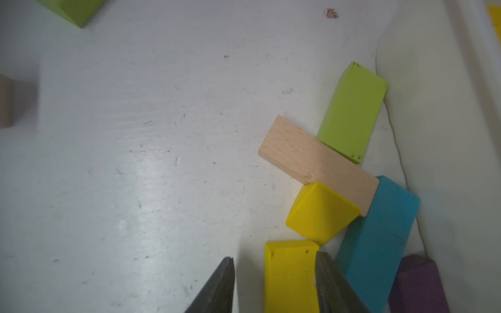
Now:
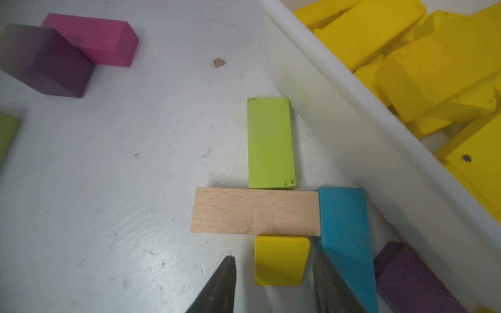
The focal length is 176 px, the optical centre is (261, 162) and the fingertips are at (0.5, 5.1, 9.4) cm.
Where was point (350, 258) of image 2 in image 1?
[383, 245]
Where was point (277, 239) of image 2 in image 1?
[336, 194]
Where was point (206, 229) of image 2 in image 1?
[272, 154]
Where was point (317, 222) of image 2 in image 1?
[367, 204]
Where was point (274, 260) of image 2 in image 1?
[318, 211]
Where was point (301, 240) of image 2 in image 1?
[355, 207]
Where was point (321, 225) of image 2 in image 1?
[369, 209]
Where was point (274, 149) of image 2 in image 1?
[357, 120]
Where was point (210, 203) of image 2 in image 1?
[284, 135]
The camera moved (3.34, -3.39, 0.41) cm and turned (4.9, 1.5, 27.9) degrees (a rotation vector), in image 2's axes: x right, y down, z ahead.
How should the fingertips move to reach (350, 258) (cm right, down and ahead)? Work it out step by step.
Same point in image 1: (383, 245)
Lens distortion: small
With the camera's turn undone = (383, 245) rotated by (-4.9, -1.5, -27.9) degrees = (408, 194)
Parallax in y = 194 - 258 = -64 px
Pixels from centre = 194 - 162 = 32 px
Depth = (focal length * move down - pixels from centre * move ahead) / parallax = (176 * (-3.39) - 32 * 0.41) / (-64) = (-596.64 - 13.12) / (-64) = -609.76 / (-64) = 9.5 cm
Right of the camera ~ 4.8 cm
Down from the camera ~ 4.8 cm
From the fingertips = (right, down, depth) - fingertips = (4.8, 4.8, 9.5) - (0.5, 5.1, 9.4) = (4.3, -0.3, 0.1) cm
Between the fingers? maybe
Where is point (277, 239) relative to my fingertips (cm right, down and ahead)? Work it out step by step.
Same point in image 1: (336, 194)
Lens distortion: small
With the camera's turn undone = (336, 194) rotated by (-4.9, -1.5, -27.9) degrees = (341, 171)
Parallax in y = 171 - 239 = -68 px
Pixels from centre = 171 - 162 = 9 px
Depth = (focal length * move down - pixels from centre * move ahead) / parallax = (176 * (-3.39) - 9 * 0.41) / (-68) = (-596.64 - 3.69) / (-68) = -600.33 / (-68) = 8.8 cm
Right of the camera ~ 0.8 cm
Down from the camera ~ 3.6 cm
From the fingertips = (right, down, depth) - fingertips = (0.8, 3.6, 8.8) - (0.5, 5.1, 9.4) = (0.3, -1.5, -0.6) cm
Between the fingers? maybe
